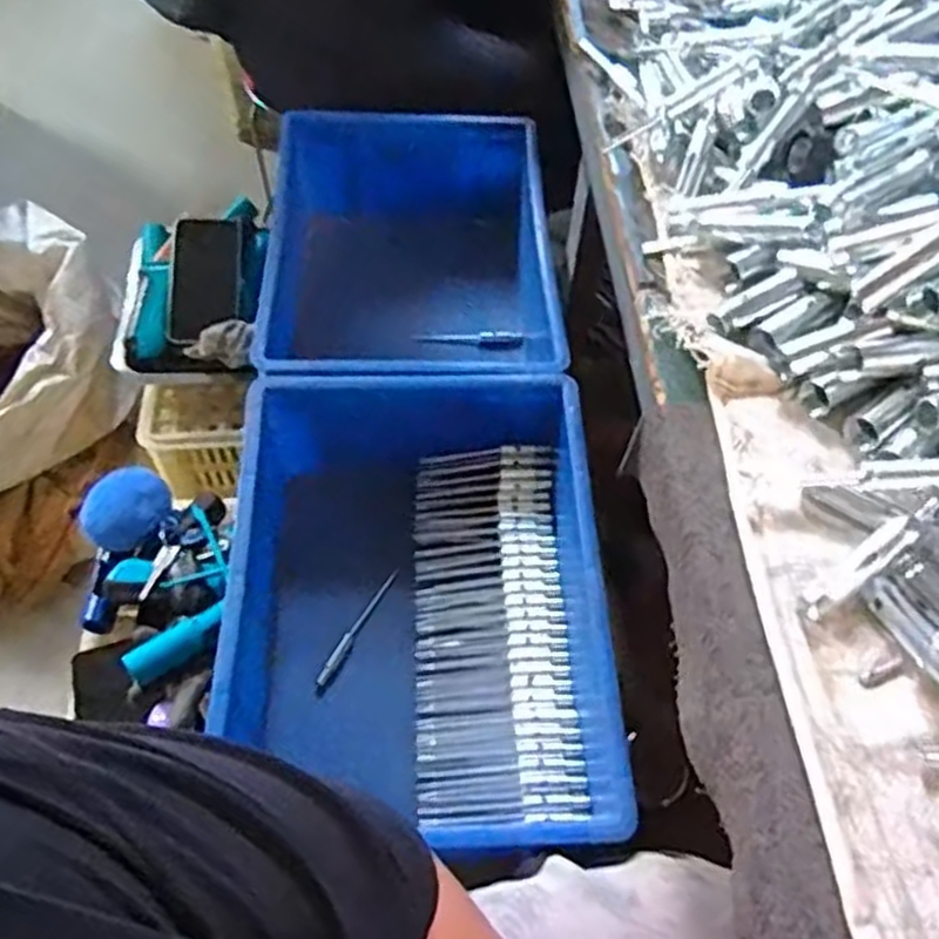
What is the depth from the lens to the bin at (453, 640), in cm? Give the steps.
Edges: (438, 376), (441, 854)
Physical span across the view ≈ 41.3 cm
Span in the image = √((441 − 438)² + (854 − 376)²) = 478 px
Focal length ≈ 840 px
Distance = focal length × physical span / span in the image = 840 × 41.3 / 478 = 72.6 cm
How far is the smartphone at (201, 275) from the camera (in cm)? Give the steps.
Edges: (195, 219), (189, 345)
Physical span across the view ≈ 14.4 cm
Span in the image = √((195 − 189)² + (345 − 219)²) = 126 px
Distance = focal length × physical span / span in the image = 840 × 14.4 / 126 = 96.0 cm
